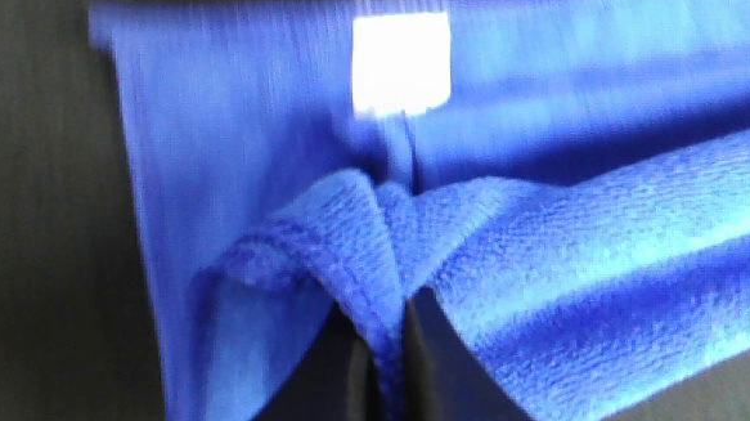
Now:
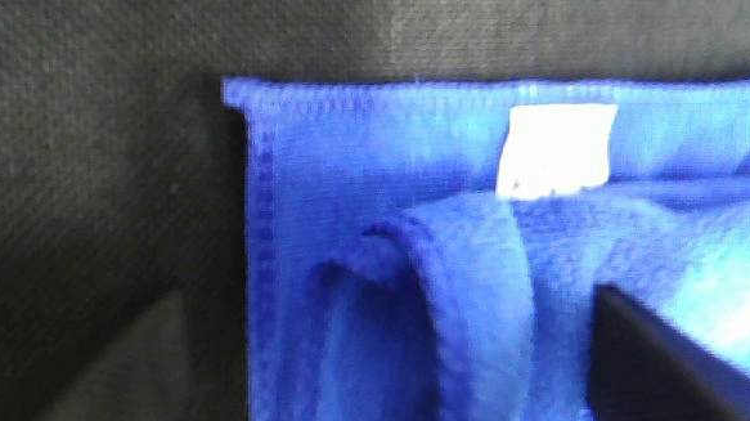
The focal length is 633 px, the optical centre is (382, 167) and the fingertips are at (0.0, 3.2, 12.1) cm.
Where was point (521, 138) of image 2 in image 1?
[367, 52]
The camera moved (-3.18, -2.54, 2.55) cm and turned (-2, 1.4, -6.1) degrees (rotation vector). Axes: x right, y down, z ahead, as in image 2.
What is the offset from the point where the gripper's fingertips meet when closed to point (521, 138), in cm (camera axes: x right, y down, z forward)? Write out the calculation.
Match in image 1: (367, 52)
Lens distortion: small
Without the rotation = (367, 52) rotated by (2, -1.4, 6.1) degrees = (365, 27)
Shift in x = 365 - 521 = -156 px
Pixels from centre = 365 - 382 = -17 px
Depth = (focal length * move right - pixels from centre * move ahead) / shift = (633 * (-3.18) - (-17) * 2.55) / (-156) = (-2012.94 - (-43.35)) / (-156) = -1969.59 / (-156) = 12.6 cm
Right of the camera = (x - centre x) * depth / focal length = (521 - 382) * 12.6 / 633 = 2.8 cm
Down from the camera = (y - centre y) * depth / focal length = (138 - 167) * 12.6 / 633 = -0.6 cm
Offset = (right, down, depth) - fingertips = (2.8, -0.6, 12.6) - (0.0, 3.2, 12.1) = (2.8, -3.8, 0.5) cm
Between the fingers? no
